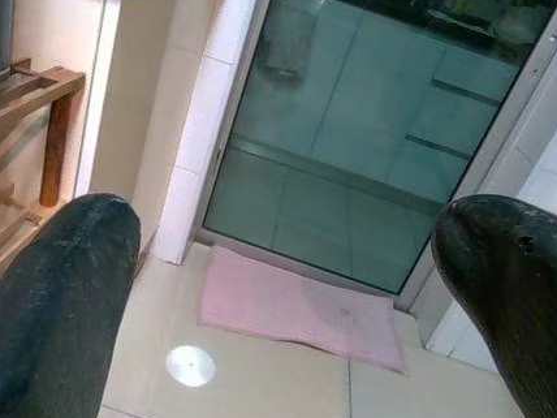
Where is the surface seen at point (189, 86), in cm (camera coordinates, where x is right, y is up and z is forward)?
(-18.7, 25.8, 107.9)

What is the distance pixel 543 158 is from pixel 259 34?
675 mm

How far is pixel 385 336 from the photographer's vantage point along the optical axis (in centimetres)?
136.8

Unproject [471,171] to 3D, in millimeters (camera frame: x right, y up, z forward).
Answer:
(468, 94, 1295)

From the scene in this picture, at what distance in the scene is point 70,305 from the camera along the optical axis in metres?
0.065

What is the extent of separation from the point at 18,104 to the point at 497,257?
51.9 cm

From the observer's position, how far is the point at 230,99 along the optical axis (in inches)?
47.27

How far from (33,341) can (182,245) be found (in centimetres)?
125.8

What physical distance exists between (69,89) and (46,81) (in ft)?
0.090

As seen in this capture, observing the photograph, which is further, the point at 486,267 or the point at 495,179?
the point at 495,179

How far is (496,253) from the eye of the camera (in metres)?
0.086

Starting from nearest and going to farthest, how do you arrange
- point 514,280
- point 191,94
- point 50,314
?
point 50,314 < point 514,280 < point 191,94

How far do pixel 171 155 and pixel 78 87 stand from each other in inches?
20.13

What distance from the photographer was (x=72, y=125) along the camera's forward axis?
64.7 cm

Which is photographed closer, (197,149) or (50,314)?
(50,314)

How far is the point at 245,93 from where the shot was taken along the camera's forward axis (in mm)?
1293

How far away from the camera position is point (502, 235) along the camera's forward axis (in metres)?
0.085

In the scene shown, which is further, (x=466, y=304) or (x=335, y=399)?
(x=335, y=399)

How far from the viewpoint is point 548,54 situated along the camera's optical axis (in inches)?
44.79

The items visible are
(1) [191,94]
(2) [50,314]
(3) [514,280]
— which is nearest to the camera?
(2) [50,314]

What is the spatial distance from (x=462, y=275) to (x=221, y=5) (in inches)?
41.40

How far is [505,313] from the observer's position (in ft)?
0.281

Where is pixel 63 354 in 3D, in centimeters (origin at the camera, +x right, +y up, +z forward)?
(-2.6, -1.7, 6.2)
